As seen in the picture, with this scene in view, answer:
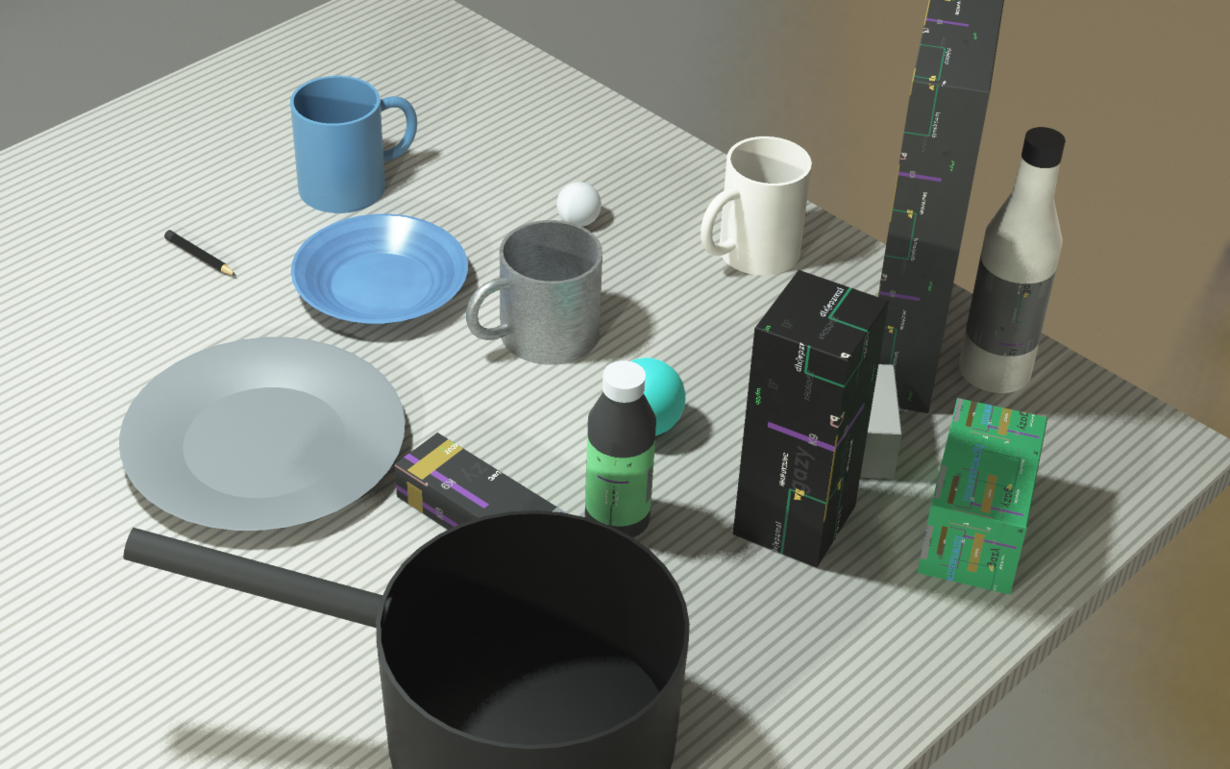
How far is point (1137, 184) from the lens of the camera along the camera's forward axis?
337.6cm

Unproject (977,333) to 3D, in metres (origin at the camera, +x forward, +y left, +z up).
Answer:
(1.568, -0.292, 0.041)

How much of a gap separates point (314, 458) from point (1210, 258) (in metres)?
2.127

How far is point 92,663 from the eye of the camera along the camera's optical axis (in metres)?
1.351

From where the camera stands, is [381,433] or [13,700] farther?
[381,433]

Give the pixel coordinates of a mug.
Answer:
[545,306]

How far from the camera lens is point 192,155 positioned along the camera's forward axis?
1.803 m

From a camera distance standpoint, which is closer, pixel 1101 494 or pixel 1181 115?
pixel 1101 494

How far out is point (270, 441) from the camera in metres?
1.516

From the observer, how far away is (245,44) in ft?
6.387

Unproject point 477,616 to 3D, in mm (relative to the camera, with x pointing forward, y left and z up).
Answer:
(1364, 97, -163)

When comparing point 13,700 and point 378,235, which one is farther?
point 378,235

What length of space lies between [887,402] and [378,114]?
20.82 inches

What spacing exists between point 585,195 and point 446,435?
296 millimetres

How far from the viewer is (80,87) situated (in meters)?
3.488

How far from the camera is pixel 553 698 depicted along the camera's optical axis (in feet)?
4.384

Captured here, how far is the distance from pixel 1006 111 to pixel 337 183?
2.069 metres

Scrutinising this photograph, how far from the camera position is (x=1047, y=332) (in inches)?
120.80
